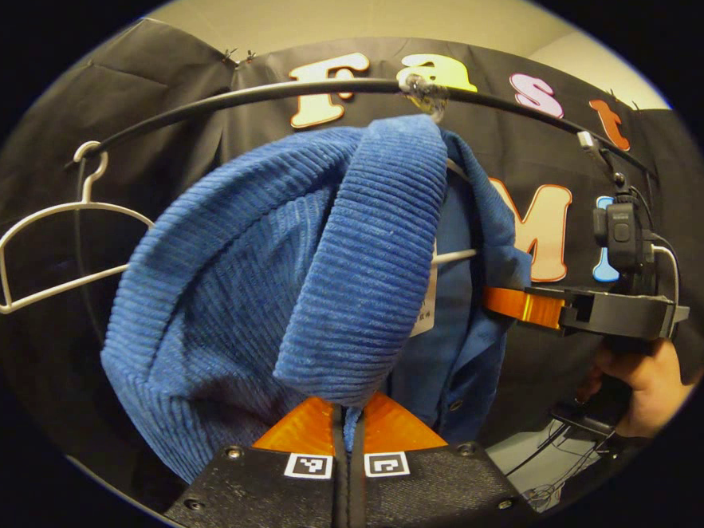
(1) Where along the depth axis is the spot at pixel (454, 199), counting from the camera, in cm? Round it. Just the number.
Solution: 21
(2) Depth estimate for the spot at pixel (181, 164), please. Use cm. Round it. Just the number.
Solution: 52
(3) What is the direct line distance between the spot at pixel (159, 383) and the spot at pixel (454, 199), in cm? Round it. Just the number.
Solution: 25
(4) What's the distance between the spot at pixel (262, 87) and the spot at pixel (181, 164), in cm? Round it. Just the number.
Solution: 54
(5) At what distance from the camera does the spot at pixel (169, 138) appear, in cm? Round it. Just the number.
Solution: 45
